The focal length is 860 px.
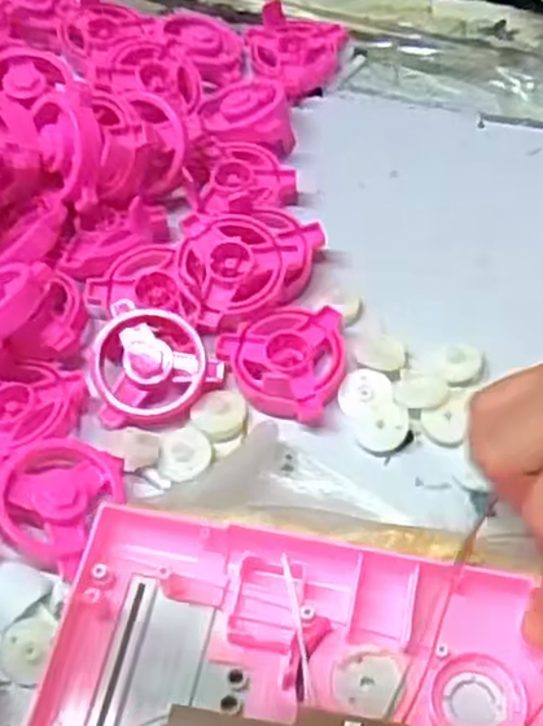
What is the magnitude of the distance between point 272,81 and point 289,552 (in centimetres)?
28.0

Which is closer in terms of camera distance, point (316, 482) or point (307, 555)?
point (307, 555)

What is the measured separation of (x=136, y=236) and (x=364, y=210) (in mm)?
115

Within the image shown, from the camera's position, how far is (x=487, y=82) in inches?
18.55

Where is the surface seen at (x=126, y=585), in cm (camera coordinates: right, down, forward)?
(-4.8, 7.4, 28.6)

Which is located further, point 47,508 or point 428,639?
point 47,508

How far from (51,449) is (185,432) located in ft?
0.176

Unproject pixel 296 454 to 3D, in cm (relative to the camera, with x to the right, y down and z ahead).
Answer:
(1.1, 3.9, 35.5)

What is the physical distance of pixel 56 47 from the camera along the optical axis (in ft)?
1.658

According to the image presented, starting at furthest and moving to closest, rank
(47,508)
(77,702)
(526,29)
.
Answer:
(526,29) > (47,508) > (77,702)

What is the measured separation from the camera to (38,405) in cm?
36.3

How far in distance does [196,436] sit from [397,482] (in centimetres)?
8.5

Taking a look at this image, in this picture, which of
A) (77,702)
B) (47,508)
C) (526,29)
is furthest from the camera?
(526,29)

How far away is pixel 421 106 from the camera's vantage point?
0.475 metres

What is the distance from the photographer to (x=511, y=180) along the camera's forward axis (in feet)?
1.457

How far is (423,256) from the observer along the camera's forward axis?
1.392 feet

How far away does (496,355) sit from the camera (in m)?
0.379

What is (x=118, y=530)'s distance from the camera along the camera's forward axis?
11.54 inches

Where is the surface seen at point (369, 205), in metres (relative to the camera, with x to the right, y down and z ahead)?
(0.051, -0.079, 0.441)

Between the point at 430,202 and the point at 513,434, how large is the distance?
199 millimetres

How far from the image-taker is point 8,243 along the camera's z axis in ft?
1.304

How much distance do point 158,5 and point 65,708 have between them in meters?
0.405

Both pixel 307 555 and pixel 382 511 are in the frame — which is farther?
pixel 382 511
